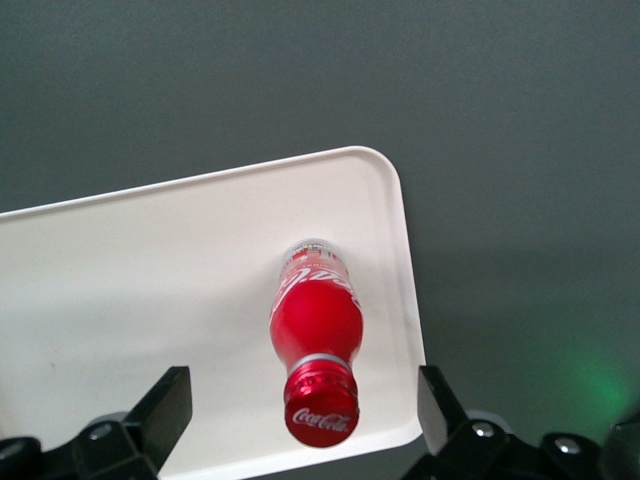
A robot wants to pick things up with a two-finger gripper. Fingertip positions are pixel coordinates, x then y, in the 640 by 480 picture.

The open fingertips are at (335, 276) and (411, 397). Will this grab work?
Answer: No

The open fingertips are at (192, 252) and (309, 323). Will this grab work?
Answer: No

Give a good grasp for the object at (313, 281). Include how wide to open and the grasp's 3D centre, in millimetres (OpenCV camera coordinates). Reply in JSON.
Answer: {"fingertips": [[258, 362], [373, 346]], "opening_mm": 53, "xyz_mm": [-4, 52, 176]}

